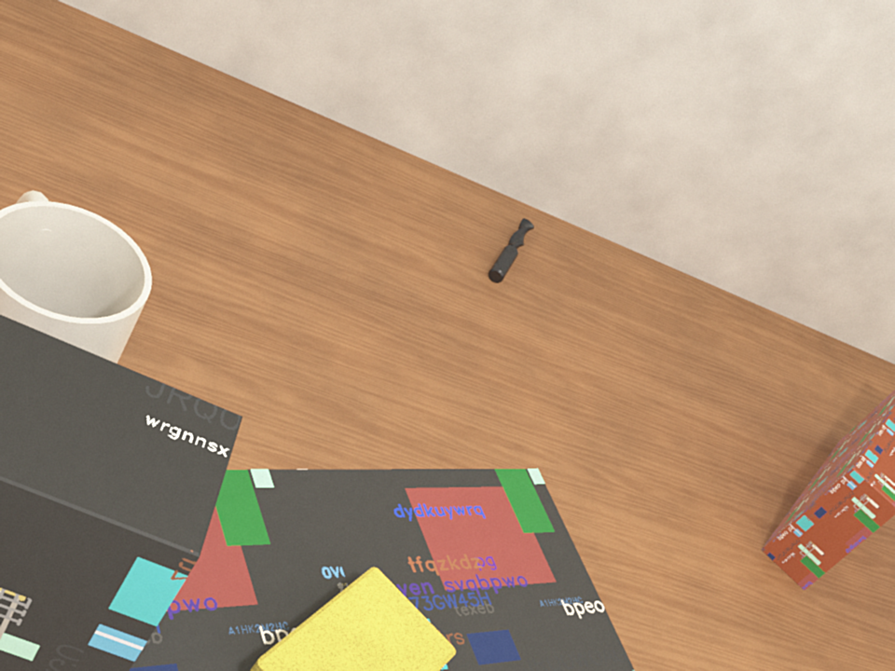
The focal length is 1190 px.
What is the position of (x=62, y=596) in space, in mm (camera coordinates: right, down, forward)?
(-124, 84, 385)

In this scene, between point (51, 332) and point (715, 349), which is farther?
point (715, 349)

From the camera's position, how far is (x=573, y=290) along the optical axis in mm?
897

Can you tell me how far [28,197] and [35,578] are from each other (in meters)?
0.243

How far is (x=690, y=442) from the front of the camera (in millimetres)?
834

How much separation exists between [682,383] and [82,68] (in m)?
0.475

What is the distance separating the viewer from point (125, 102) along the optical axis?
788 millimetres

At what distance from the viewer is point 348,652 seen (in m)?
0.541

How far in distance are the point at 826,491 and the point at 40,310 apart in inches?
19.28

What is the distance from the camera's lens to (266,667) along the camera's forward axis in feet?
1.692

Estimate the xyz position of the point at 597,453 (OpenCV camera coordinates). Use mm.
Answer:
(97, 76, 774)

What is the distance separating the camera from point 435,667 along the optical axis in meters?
0.559

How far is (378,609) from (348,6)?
1.485 feet

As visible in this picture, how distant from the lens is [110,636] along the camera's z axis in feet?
1.302

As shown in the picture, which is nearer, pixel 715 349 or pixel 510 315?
pixel 510 315

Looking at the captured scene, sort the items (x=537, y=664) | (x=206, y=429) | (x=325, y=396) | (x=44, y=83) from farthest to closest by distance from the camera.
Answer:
(x=44, y=83)
(x=325, y=396)
(x=537, y=664)
(x=206, y=429)

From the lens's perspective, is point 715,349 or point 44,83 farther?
point 715,349

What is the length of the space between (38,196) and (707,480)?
1.557 feet

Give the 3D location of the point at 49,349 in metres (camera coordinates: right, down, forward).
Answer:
(-0.131, 0.005, 0.394)

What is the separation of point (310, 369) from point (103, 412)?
312 mm

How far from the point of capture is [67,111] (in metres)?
0.753

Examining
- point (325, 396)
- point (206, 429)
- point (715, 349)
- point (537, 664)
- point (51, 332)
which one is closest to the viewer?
point (206, 429)

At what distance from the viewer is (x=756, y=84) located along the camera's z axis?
0.882m
